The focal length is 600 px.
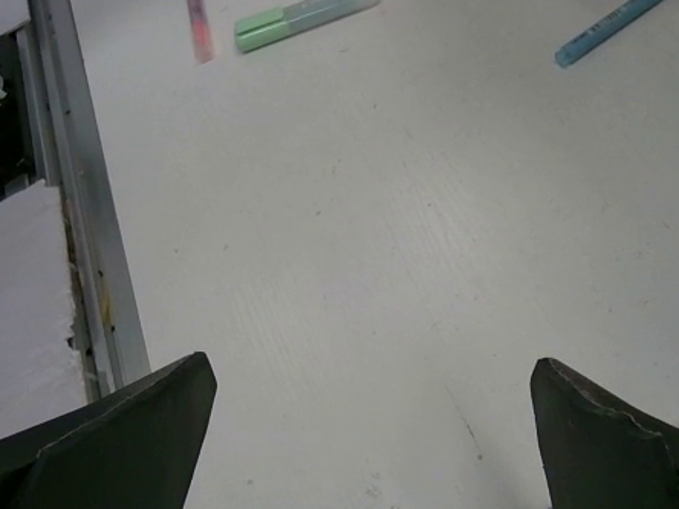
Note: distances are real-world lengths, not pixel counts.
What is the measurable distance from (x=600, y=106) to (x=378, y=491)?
25.7 cm

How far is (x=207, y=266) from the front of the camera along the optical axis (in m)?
0.398

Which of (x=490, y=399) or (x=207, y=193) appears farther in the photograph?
(x=207, y=193)

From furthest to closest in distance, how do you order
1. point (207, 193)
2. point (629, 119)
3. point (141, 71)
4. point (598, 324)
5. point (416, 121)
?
1. point (141, 71)
2. point (207, 193)
3. point (416, 121)
4. point (629, 119)
5. point (598, 324)

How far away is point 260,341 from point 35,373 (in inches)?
6.25

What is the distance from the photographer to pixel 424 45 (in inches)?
17.06

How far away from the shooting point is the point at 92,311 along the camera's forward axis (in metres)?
0.426

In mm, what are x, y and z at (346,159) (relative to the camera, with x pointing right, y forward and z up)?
(5, 404, 62)

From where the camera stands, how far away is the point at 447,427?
0.947 ft

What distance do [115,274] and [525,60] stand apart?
1.031 ft

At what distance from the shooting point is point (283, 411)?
325mm

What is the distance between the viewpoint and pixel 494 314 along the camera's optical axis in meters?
0.310

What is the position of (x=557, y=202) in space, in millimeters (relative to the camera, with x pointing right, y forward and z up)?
(123, 332, 29)

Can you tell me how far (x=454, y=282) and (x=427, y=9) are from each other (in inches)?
9.07

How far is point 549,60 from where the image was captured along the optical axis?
15.21 inches

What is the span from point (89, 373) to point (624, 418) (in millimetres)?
364

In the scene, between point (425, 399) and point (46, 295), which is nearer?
point (425, 399)

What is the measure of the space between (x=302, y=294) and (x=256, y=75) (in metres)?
0.204

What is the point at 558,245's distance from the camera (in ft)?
1.042

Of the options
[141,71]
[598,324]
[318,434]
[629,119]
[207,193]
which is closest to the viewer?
[598,324]

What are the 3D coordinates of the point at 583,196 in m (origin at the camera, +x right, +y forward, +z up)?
(0.137, 0.327, 0.033)

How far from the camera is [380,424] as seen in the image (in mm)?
302

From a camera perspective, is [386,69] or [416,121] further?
[386,69]
